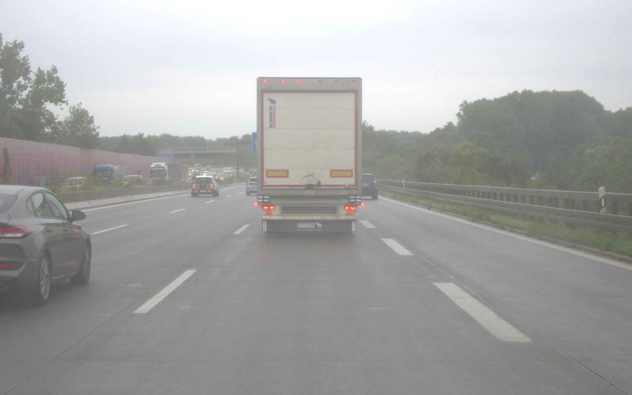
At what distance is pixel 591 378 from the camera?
905 cm

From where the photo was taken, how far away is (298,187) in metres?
27.8

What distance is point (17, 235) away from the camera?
1171 centimetres

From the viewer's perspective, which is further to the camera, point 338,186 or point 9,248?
point 338,186

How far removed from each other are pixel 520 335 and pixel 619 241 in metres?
12.4

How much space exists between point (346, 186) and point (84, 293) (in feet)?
43.4

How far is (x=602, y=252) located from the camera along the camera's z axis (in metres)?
23.3

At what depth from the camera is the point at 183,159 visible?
27.7 meters

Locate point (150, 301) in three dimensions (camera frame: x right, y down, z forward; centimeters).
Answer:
(-205, 128, 1444)

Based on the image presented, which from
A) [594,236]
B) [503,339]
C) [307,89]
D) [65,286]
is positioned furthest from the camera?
[307,89]

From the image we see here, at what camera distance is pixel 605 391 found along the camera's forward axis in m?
8.36

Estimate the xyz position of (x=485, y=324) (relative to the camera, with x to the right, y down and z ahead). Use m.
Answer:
(1.77, 1.32, 12.14)

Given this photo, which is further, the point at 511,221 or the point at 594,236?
the point at 511,221

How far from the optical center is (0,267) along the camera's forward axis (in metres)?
11.6

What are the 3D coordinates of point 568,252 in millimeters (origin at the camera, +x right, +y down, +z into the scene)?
(5116, 1104, 23635)

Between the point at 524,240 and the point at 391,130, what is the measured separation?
4.15 m

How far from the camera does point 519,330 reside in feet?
38.2

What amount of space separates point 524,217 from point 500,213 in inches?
99.0

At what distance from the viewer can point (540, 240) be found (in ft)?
91.4

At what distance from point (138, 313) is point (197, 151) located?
14596 millimetres

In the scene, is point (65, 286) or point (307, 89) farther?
point (307, 89)

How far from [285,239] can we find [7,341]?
658 inches

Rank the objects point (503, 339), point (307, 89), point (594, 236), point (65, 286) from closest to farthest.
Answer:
point (503, 339)
point (65, 286)
point (594, 236)
point (307, 89)
